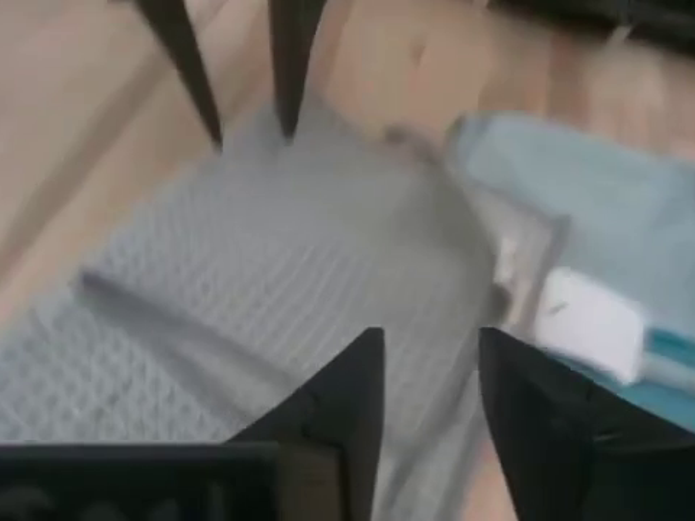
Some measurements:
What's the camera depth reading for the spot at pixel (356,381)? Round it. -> 8 centimetres
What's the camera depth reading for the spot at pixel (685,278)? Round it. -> 22 centimetres
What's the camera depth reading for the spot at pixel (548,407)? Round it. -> 7 centimetres
